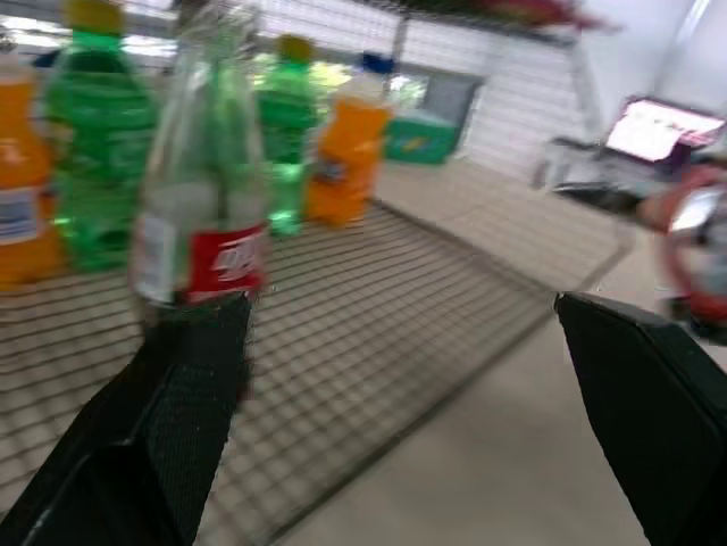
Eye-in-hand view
- sensor-to-point (578, 275) distance: 18.7 inches
- sensor-to-point (304, 249) distance: 15.6 inches
- sensor-to-point (527, 237) distance: 21.9 inches
- sensor-to-point (486, 398) distance: 10.8 inches
- sensor-to-point (40, 366) distance: 8.7 inches
- sensor-to-point (416, 338) distance: 12.4 inches
- est. distance point (527, 237) to point (486, 398): 13.1 inches
